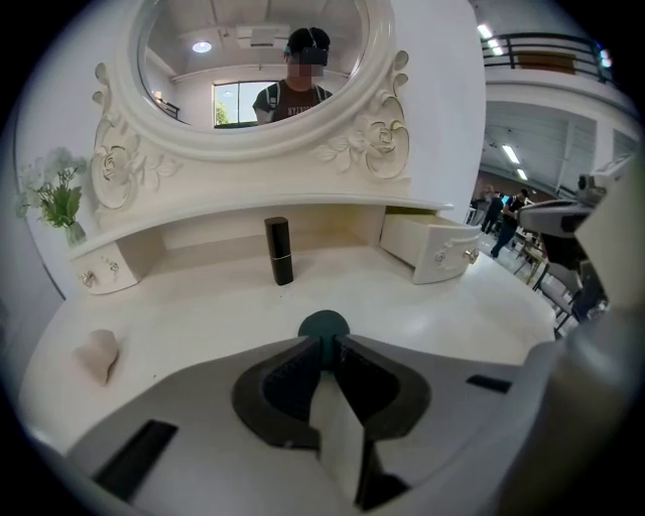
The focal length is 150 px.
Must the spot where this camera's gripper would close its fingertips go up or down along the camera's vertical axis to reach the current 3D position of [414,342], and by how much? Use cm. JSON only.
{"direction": "down", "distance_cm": 2.1}

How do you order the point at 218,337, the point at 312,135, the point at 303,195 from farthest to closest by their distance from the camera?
the point at 312,135 > the point at 303,195 > the point at 218,337

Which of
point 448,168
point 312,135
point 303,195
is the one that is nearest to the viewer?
point 303,195

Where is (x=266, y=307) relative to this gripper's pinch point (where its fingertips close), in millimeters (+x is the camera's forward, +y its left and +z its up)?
(31, 67, 4)

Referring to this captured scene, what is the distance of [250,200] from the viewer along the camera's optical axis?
14.7cm

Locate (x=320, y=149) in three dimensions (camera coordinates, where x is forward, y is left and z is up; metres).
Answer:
(0.237, 0.009, 0.195)

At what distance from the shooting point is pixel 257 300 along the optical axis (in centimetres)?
14.7

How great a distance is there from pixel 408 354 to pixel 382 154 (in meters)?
0.34

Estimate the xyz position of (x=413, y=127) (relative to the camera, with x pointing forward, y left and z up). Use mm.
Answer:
(301, -239, 358)

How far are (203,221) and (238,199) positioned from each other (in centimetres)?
14.7

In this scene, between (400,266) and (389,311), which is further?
(400,266)

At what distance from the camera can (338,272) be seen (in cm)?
19.3

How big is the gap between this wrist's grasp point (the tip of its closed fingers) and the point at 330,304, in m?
0.04

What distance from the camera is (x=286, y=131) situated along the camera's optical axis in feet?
0.63

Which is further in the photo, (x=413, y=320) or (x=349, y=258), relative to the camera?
(x=349, y=258)

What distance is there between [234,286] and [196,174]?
0.672ft

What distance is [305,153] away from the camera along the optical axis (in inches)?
9.18

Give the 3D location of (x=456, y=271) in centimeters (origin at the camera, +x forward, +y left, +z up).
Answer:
(18.2, -19.1, -1.9)

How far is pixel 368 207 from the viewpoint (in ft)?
0.78

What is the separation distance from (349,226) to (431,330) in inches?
9.25

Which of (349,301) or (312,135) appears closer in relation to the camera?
(349,301)

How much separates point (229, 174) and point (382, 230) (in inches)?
10.78

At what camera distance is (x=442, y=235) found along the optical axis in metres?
0.15

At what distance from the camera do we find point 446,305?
148 mm

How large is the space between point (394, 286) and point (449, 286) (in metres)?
0.09

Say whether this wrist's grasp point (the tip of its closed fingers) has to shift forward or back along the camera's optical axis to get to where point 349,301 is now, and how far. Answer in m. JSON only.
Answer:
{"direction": "forward", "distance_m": 0.043}

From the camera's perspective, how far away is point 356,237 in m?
0.28
